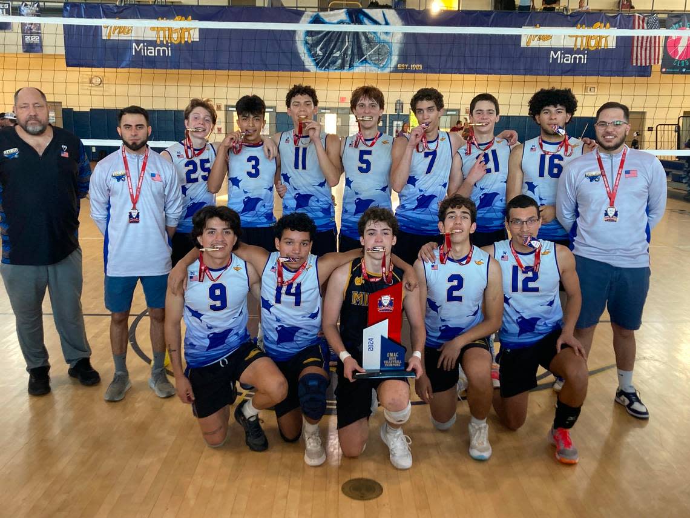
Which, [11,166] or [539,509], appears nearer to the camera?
[539,509]

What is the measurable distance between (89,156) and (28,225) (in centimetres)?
1652

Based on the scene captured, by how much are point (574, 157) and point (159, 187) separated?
2.81 m

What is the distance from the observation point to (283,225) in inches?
130

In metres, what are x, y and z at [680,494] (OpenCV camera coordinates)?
(1.67, 1.17, 2.88)

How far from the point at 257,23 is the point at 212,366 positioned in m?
3.11

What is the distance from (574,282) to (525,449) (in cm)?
103

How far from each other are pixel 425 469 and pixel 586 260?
1.71 m

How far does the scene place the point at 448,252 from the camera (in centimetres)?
343

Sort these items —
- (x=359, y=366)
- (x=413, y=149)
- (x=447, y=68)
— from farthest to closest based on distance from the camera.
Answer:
(x=447, y=68) → (x=413, y=149) → (x=359, y=366)

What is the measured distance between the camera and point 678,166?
650 inches

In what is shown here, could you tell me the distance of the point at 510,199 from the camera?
4.01 m

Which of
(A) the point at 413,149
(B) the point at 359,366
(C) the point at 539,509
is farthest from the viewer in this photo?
(A) the point at 413,149

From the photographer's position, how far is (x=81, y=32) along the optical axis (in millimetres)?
12828

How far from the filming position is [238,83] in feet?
57.6

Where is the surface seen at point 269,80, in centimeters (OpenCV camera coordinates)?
(-231, -540, 1750)

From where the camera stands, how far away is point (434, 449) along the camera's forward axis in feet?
10.9

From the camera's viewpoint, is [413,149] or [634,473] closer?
[634,473]

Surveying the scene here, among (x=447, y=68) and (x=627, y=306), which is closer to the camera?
(x=627, y=306)

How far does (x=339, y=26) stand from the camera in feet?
16.0

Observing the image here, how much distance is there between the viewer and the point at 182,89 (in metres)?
17.4

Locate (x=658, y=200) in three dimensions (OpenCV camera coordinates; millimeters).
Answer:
(1994, -373, 3664)

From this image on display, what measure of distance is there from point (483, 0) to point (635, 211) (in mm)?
15440
